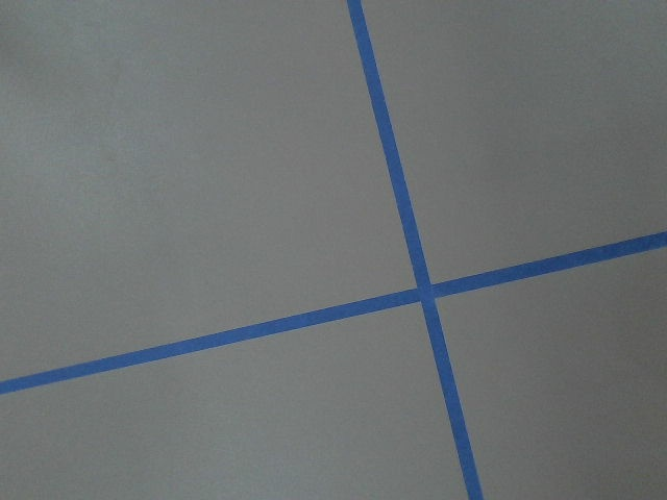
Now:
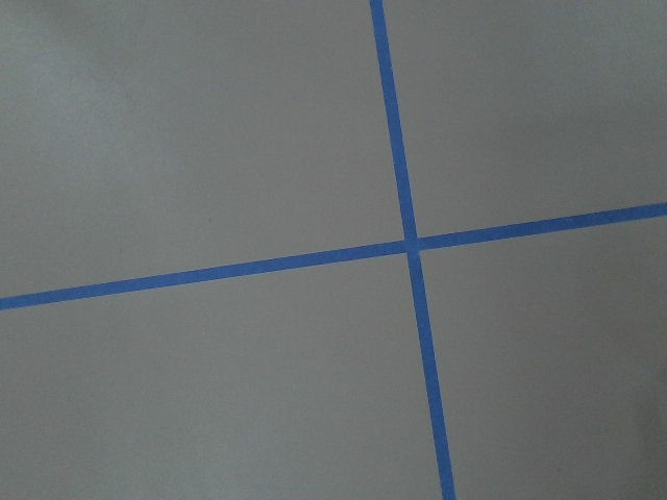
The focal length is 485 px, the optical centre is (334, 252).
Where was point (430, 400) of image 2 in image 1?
[462, 459]
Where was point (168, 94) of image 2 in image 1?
[151, 153]
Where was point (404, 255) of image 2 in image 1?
[419, 304]
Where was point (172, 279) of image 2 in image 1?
[175, 349]
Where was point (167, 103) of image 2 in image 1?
[151, 163]
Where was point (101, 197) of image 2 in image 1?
[93, 268]
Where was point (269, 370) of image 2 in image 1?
[285, 438]
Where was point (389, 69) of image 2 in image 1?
[382, 103]
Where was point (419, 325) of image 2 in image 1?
[442, 379]
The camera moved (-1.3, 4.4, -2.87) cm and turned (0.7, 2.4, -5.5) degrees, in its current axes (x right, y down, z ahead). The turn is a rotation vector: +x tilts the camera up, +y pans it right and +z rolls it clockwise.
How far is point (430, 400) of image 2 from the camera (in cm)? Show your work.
In image 1: (462, 459)
Lens distortion: small
With the camera's turn undone = (462, 459) rotated by (-0.7, -2.4, 5.5) degrees = (421, 474)
Shift in y = 474 - 400 = 74 px
Pixels from centre = 474 - 252 = 222 px
Depth = (focal length * move down - pixels from centre * move ahead) / shift = (485 * 4.4 - 222 * (-2.87)) / 74 = (2134 - (-637.14)) / 74 = 2771.14 / 74 = 37.4 cm
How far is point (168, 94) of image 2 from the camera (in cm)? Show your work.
In image 1: (151, 153)
Lens distortion: small
With the camera's turn undone = (151, 153) rotated by (-0.7, -2.4, 5.5) degrees = (138, 139)
Shift in y = 139 - 94 = 45 px
Pixels from centre = 139 - 252 = -113 px
Depth = (focal length * move down - pixels from centre * move ahead) / shift = (485 * 4.4 - (-113) * (-2.87)) / 45 = (2134 - 324.31) / 45 = 1809.69 / 45 = 40.2 cm
